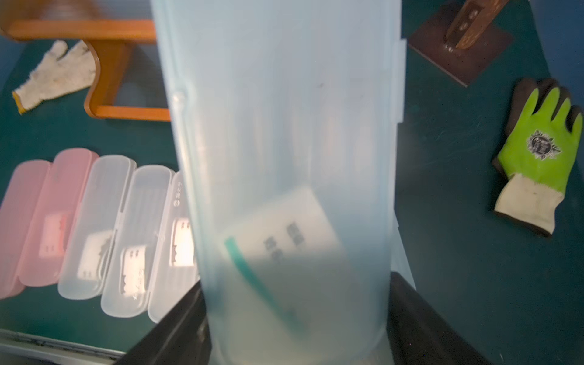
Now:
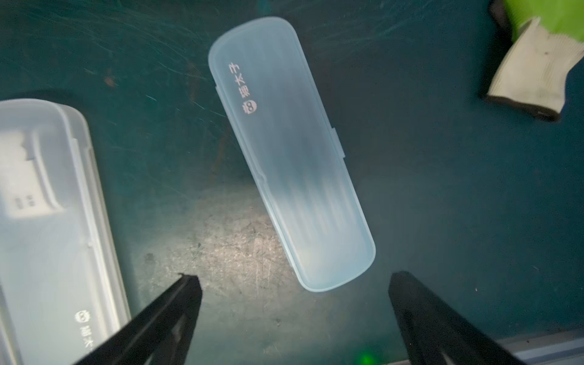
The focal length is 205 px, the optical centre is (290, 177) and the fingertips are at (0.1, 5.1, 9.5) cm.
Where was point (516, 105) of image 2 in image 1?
[516, 221]
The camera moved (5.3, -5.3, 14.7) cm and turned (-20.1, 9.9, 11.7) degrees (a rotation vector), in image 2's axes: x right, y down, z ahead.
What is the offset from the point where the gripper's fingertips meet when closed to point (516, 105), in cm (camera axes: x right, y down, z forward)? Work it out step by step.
Match in image 1: (516, 221)
Lens distortion: small
Without the rotation = (516, 221) rotated by (20.1, -9.9, -11.7) degrees = (450, 110)
Disparity in x = 450 - 516 = -66 px
Pixels from centre = 450 - 290 = 160 px
Depth = (focal length * move right - pixels from centre * move ahead) / disparity = (205 * 5.3 - 160 * 14.7) / (-66) = (1086.5 - 2352) / (-66) = -1265.5 / (-66) = 19.2 cm
Right of the camera: about 21.2 cm
Down from the camera: about -6.2 cm
From the fingertips = (right, down, depth) - fingertips = (21.2, -6.2, 19.2) - (0.1, 5.1, 9.5) = (21.1, -11.3, 9.7) cm
Would closing now pinch that exact spot? no
